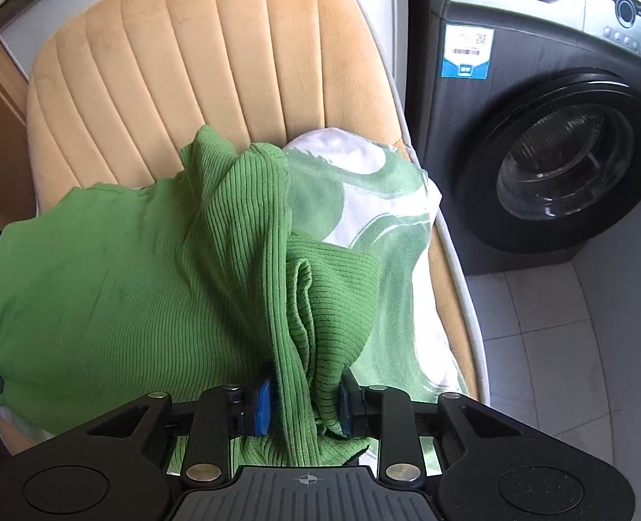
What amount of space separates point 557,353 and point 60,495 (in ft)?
3.40

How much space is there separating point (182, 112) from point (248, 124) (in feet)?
0.25

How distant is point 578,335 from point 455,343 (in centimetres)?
84.1

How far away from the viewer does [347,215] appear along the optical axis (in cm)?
22.4

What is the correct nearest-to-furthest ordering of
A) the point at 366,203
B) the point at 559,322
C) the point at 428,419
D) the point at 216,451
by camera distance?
1. the point at 216,451
2. the point at 428,419
3. the point at 366,203
4. the point at 559,322

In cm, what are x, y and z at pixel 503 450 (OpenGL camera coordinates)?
(3.8, -3.7, -5.3)

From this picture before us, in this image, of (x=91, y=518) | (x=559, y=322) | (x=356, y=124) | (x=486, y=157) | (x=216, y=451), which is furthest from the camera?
(x=559, y=322)

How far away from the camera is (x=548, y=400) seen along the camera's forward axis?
69.7 centimetres

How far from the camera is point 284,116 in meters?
0.34

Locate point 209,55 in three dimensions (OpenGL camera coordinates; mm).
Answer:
(-110, 214, -288)

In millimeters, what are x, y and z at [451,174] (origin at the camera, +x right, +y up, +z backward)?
(224, 151, -538)

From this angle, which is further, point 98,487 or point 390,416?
point 390,416

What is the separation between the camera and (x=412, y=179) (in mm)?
261

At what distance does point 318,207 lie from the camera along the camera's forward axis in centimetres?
21.9

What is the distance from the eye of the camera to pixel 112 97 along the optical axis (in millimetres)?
294

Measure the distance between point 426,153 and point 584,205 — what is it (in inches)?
17.36

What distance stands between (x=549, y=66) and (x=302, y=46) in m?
0.36

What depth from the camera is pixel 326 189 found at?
0.23 m

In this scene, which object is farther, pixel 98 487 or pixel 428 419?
pixel 428 419

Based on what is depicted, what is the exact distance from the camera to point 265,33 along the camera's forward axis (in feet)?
0.91

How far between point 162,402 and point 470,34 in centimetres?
46.0

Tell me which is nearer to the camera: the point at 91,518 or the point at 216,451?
the point at 91,518

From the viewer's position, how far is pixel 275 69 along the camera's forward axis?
306mm
